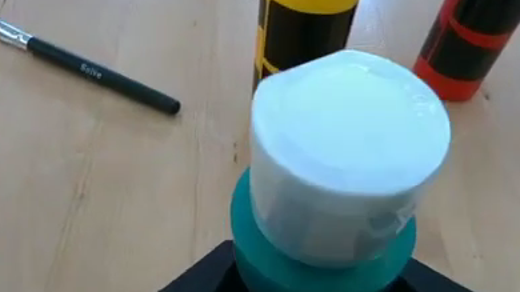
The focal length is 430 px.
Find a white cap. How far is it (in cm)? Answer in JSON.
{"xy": [351, 122], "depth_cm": 6.1}
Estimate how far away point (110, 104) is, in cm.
19.1
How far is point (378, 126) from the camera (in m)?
0.060
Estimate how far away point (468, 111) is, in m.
0.210
